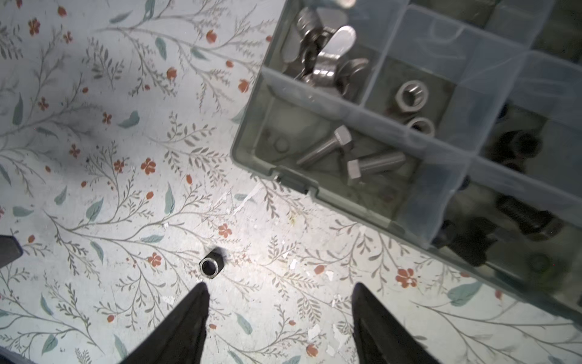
Q: Relative to the gripper's current aim, how far over and up or down is the silver nut at (411,96)?
A: Right by 11.7 cm, up by 6.6 cm
Q: Would a move to the left bring the gripper in line with the smoky grey organizer box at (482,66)? Write 1 for yes and 0 for no.
A: 0
Q: From the camera's perspective on the wrist, up or down to point at the smoky grey organizer box?
A: Up
